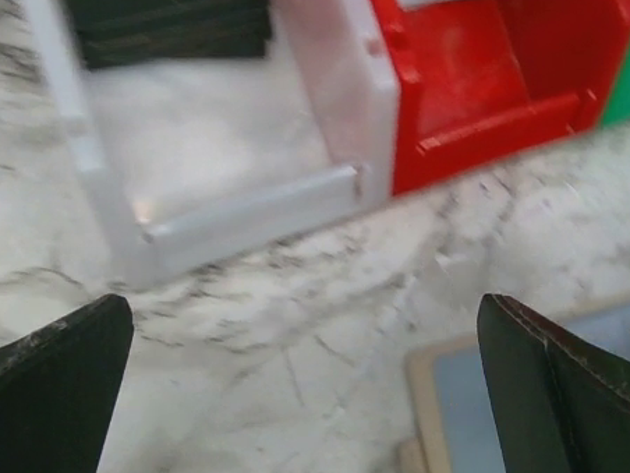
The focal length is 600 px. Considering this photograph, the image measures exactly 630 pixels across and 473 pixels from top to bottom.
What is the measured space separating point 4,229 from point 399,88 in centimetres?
17.9

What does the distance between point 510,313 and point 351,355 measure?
0.584 feet

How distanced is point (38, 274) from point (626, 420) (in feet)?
0.82

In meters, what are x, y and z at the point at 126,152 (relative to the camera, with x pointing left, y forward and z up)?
(0.086, 0.278, 0.038)

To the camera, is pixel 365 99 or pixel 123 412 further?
pixel 123 412

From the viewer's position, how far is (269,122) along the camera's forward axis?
0.967 feet

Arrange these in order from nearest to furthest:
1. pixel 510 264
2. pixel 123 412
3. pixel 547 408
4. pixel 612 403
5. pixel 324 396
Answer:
1. pixel 612 403
2. pixel 547 408
3. pixel 123 412
4. pixel 324 396
5. pixel 510 264

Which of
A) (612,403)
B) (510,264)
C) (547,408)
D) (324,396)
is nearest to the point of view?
(612,403)

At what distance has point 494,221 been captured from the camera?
0.32 metres

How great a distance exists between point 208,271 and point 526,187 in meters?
0.18

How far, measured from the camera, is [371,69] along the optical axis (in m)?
0.23

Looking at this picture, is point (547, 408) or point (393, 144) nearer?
point (547, 408)

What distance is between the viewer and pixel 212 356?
283 mm

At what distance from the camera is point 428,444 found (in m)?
0.30

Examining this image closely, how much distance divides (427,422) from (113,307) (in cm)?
21.0

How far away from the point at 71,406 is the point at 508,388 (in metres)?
0.09

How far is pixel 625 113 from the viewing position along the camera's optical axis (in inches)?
12.09

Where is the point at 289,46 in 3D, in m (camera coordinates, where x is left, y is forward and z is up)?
(0.013, 0.299, 0.094)

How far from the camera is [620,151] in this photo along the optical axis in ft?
1.13

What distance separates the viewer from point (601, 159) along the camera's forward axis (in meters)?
0.34

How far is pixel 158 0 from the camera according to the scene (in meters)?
0.28

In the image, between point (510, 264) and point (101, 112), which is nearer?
point (101, 112)

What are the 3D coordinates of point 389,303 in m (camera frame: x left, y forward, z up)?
(-0.038, 0.304, -0.034)
